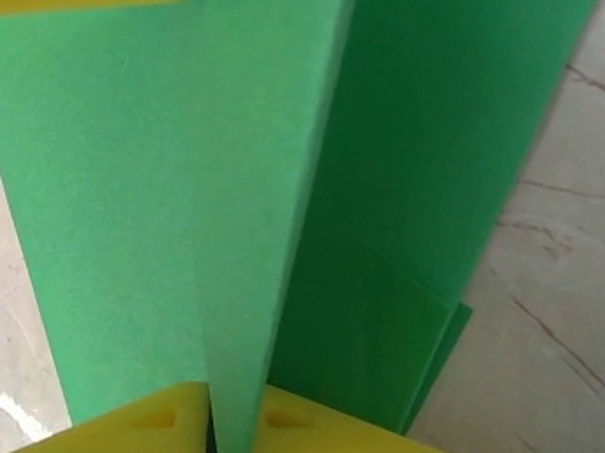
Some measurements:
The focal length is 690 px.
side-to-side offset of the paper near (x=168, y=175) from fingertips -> 8 mm left
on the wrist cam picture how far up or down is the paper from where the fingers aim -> 28 mm up
